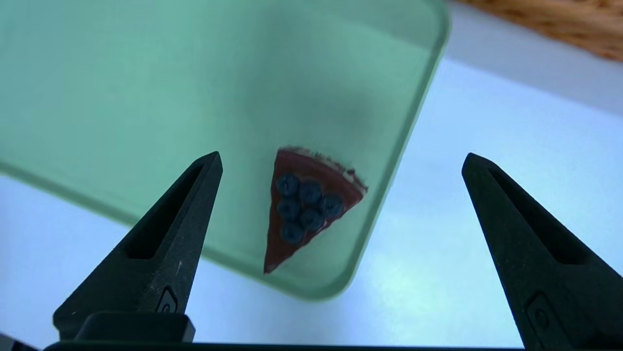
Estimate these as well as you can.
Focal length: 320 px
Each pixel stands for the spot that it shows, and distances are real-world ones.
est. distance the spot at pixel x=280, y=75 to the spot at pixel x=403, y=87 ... 4.0in
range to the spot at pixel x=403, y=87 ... 10.1in
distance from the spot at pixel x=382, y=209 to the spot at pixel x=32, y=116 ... 12.5in
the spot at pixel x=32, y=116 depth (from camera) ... 11.0in
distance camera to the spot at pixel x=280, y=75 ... 10.4in
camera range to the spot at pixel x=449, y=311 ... 10.3in
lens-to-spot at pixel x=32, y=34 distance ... 10.9in
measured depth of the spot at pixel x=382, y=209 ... 10.3in
